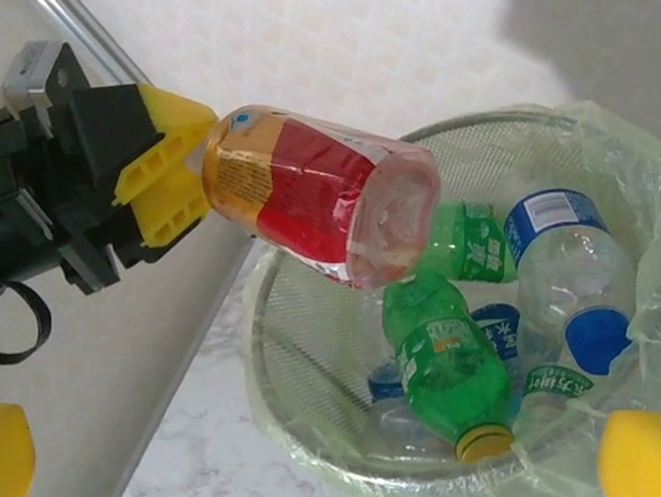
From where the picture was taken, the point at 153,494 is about 73.8 centimeters away.
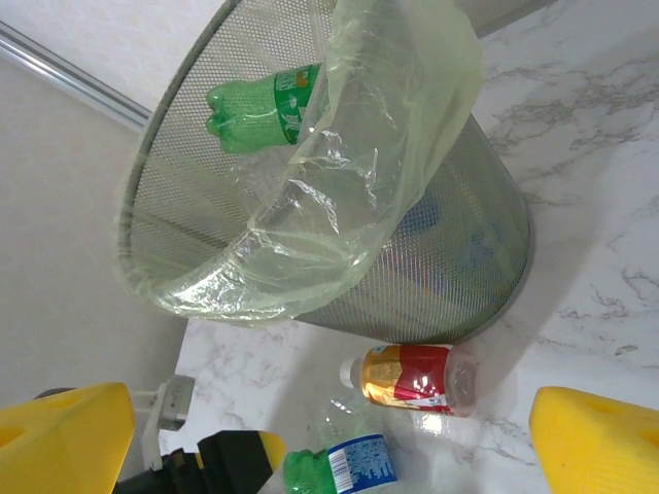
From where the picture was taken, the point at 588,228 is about 34.8 centimeters away.
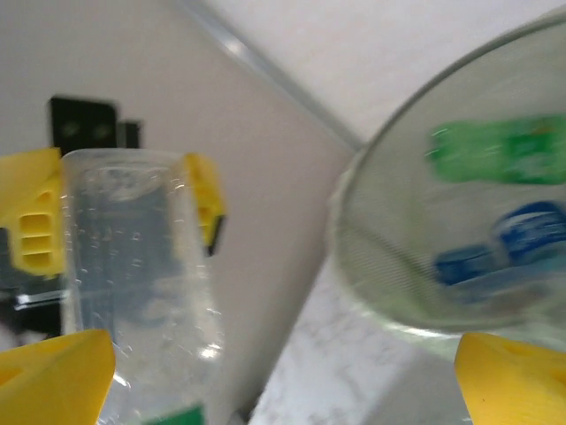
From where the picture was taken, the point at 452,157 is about 32.7 centimeters away.
